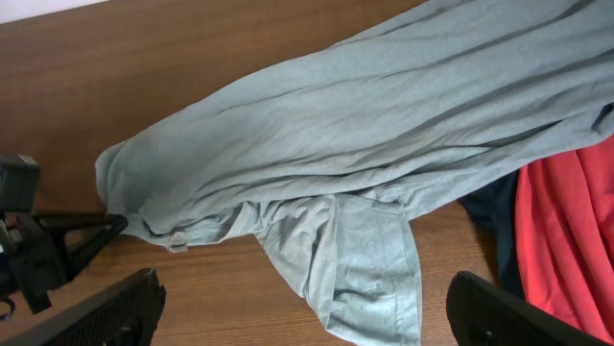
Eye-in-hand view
The cloth seen at [385, 123] sits 30 cm from the gripper's fingertips.
